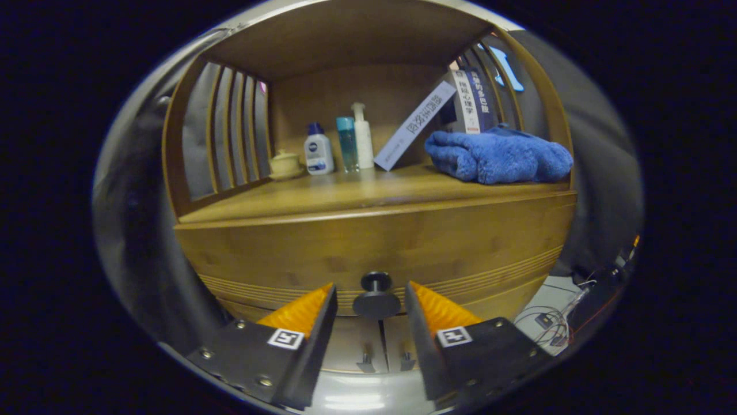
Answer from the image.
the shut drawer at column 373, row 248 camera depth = 148 mm
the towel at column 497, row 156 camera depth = 146 mm
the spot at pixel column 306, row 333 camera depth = 73 mm
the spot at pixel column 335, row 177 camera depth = 335 mm
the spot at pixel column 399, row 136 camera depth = 314 mm
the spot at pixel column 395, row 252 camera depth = 149 mm
